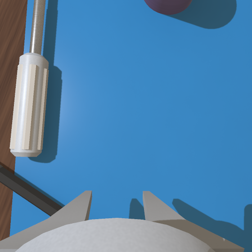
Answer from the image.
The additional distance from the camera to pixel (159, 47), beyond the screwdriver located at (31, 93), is 2.8 cm.
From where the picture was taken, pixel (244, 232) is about 15.5 cm away.
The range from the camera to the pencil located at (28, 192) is 14.6 cm.
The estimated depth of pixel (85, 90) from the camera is 16.5 cm.
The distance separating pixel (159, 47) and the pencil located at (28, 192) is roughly 14.7 cm.
